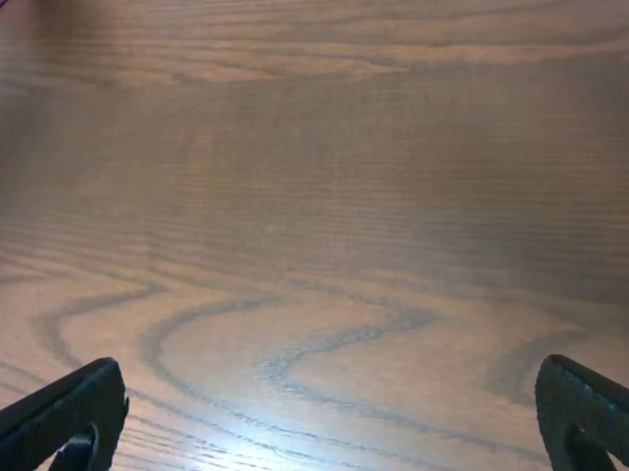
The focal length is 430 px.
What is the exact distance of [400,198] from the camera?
0.285 m

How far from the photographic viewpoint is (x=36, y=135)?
404 millimetres

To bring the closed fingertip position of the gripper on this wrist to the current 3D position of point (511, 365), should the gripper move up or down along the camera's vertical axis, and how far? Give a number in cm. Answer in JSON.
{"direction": "down", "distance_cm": 3.9}

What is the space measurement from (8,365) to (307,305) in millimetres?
246

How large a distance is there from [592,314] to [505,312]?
4.6 centimetres

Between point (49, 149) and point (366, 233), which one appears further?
point (49, 149)

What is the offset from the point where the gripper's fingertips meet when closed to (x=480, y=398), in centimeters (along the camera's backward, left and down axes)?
(-14.1, -9.1, 5.7)

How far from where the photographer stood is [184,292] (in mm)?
310

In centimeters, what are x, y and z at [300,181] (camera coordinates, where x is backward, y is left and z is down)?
(-31.0, 1.0, -4.0)

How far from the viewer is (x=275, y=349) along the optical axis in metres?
0.278

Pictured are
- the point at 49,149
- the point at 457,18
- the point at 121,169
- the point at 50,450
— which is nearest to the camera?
the point at 50,450

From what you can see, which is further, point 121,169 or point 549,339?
point 121,169

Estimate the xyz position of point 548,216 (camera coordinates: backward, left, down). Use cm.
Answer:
(-25.5, -14.3, -1.2)

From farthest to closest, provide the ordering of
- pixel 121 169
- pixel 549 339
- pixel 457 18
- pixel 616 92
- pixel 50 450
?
pixel 121 169, pixel 457 18, pixel 616 92, pixel 549 339, pixel 50 450

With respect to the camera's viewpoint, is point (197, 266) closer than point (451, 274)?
No

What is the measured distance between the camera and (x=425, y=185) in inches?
11.13

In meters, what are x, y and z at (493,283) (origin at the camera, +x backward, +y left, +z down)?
(-0.253, -0.108, 0.029)

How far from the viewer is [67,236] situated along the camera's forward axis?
35.6 cm

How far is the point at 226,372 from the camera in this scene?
283 mm

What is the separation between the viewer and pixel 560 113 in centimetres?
27.2

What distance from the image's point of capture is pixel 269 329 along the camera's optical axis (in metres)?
0.283

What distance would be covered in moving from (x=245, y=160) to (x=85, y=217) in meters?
0.147

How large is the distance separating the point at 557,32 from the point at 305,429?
315 millimetres

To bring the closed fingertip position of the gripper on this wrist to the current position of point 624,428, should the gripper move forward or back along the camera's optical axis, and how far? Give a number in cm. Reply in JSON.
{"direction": "back", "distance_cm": 3.0}

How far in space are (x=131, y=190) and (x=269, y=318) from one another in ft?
0.543

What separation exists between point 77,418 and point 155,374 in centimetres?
23.3

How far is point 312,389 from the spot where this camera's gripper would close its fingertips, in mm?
180
